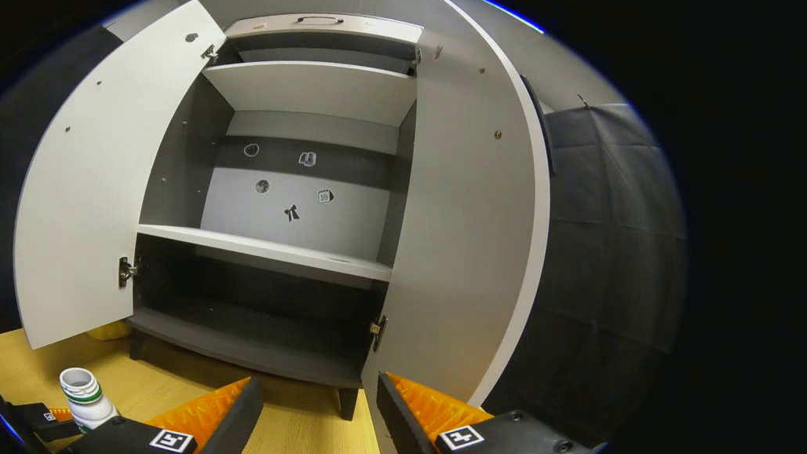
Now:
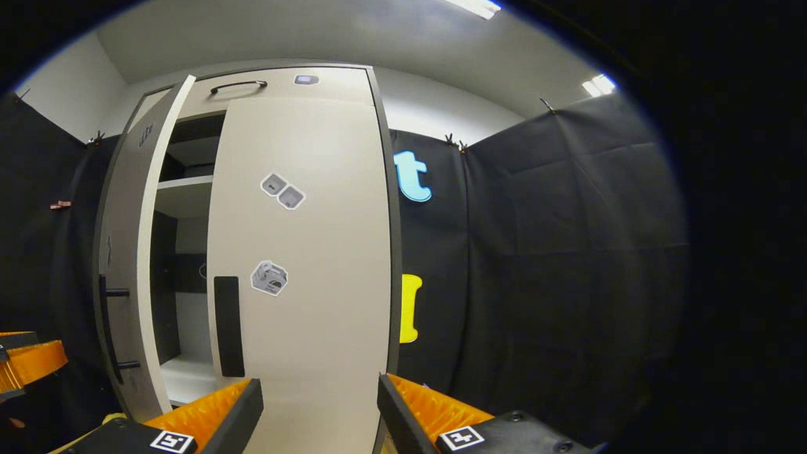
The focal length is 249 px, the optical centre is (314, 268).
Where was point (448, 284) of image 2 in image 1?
hidden
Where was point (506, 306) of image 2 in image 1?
hidden
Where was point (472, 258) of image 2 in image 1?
hidden
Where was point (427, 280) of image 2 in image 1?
hidden
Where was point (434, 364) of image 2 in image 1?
hidden
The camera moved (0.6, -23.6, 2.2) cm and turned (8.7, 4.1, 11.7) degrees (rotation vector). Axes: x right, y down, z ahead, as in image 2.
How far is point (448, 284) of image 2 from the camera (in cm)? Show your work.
In image 1: hidden, so can't triangulate
Estimated depth: about 97.7 cm
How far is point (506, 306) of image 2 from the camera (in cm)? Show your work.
In image 1: hidden, so can't triangulate
Estimated depth: about 79.1 cm
